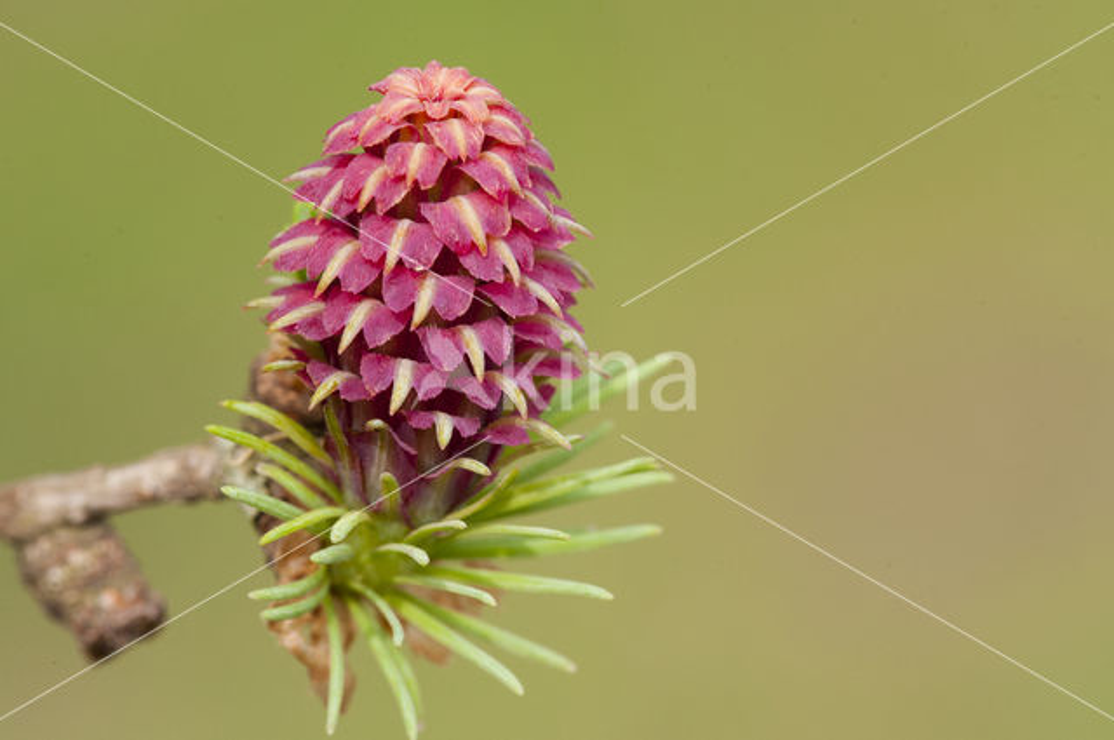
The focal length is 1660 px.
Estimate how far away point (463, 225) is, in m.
0.06
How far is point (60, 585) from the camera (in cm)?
6.7
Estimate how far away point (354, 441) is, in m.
0.06
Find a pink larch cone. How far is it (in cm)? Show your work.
Location: (432, 270)
Endpoints: (422, 72), (449, 504)
Size in pixels = sqrt((449 - 422)**2 + (504 - 72)**2) = 433 px
Actual size ~ 1.5 cm
Depth = focal length * actual size / size in pixels = 1660 * 1.5 / 433 = 5.8 cm
